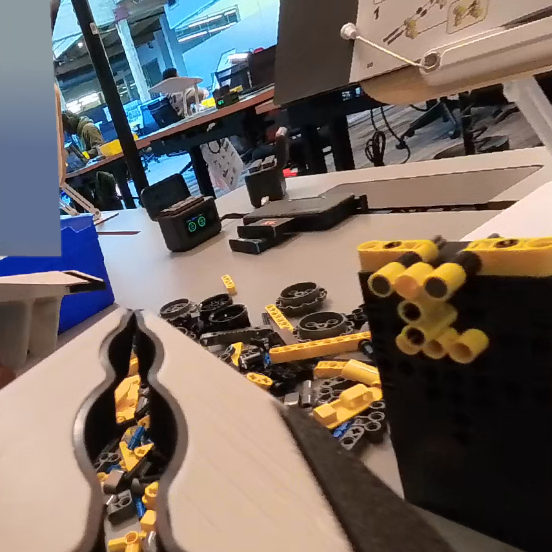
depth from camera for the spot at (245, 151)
428.5cm.

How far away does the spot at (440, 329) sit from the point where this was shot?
16.8cm.

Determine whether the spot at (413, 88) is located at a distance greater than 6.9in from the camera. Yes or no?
Yes.

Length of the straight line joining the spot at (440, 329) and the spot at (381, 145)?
208.8cm.

